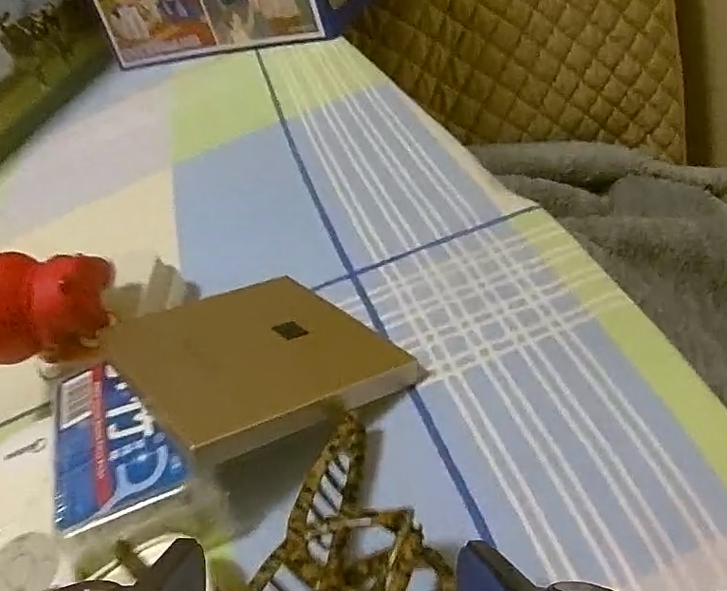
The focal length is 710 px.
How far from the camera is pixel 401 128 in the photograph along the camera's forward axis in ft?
1.313

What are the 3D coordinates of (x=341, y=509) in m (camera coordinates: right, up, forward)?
(-0.007, -0.065, 0.209)

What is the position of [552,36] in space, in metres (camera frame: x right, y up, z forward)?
(0.198, 0.275, 0.695)

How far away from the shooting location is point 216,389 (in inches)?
9.15

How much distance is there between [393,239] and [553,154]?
462 millimetres

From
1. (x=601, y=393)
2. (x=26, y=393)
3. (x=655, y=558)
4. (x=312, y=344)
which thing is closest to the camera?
(x=655, y=558)

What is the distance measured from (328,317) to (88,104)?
423 mm

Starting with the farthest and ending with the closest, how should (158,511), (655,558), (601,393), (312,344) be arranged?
(312,344) > (601,393) > (158,511) > (655,558)

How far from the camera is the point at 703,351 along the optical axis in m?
0.576

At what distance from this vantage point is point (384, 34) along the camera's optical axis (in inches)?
25.23

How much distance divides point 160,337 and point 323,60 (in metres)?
0.316

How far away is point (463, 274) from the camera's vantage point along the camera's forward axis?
0.968 feet

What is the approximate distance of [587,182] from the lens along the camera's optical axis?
2.369ft

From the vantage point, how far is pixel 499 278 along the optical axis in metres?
0.288

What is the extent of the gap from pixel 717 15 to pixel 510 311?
68.3cm

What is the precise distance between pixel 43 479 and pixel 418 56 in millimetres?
547

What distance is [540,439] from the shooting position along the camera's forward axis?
0.734 ft

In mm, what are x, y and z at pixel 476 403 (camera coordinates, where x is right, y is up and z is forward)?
(39, -37, 241)

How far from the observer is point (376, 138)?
0.400 m

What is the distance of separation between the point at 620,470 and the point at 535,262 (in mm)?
108

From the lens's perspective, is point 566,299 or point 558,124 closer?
point 566,299

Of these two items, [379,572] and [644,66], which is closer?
[379,572]
